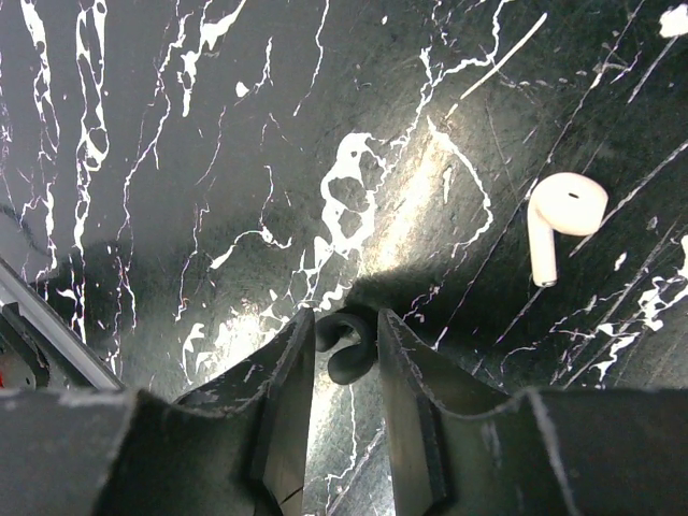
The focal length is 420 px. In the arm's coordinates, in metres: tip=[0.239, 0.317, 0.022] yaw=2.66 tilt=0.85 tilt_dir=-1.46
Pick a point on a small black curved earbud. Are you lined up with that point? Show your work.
Small black curved earbud: pixel (348, 352)
Going straight down, the gripper lands at: (355, 311)
Gap right in the picture ≈ 0.000 m
Gap up in the picture ≈ -0.015 m
Picture right, in the arm's axes = (cos(yaw), sin(yaw)) = (cos(2.66), sin(2.66)) = (-0.886, 0.463)
Picture up, in the arm's axes = (-sin(yaw), cos(yaw)) = (-0.463, -0.886)
Move = gap right * picture right + gap up * picture up = 0.000 * (-0.886, 0.463) + (-0.015) * (-0.463, -0.886) = (0.007, 0.013) m
New position = tip + move = (0.239, 0.317) + (0.007, 0.013) = (0.246, 0.330) m
Distance to move = sqrt(0.007^2 + 0.013^2) = 0.015 m
Lined up (within 0.02 m)? 0.015 < 0.02, so yes
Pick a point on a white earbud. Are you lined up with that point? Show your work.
White earbud: pixel (561, 220)
Going straight down, the gripper lands at: (355, 311)
Gap right in the picture ≈ 0.066 m
Gap up in the picture ≈ 0.037 m
Picture right, in the arm's axes = (cos(yaw), sin(yaw)) = (cos(2.66), sin(2.66)) = (-0.886, 0.463)
Picture up, in the arm's axes = (-sin(yaw), cos(yaw)) = (-0.463, -0.886)
Move = gap right * picture right + gap up * picture up = 0.066 * (-0.886, 0.463) + 0.037 * (-0.463, -0.886) = (-0.076, -0.002) m
New position = tip + move = (0.239, 0.317) + (-0.076, -0.002) = (0.163, 0.315) m
Distance to move = sqrt((-0.076)^2 + (-0.002)^2) = 0.076 m
Lined up (within 0.02 m)? 0.076 >= 0.02, so no
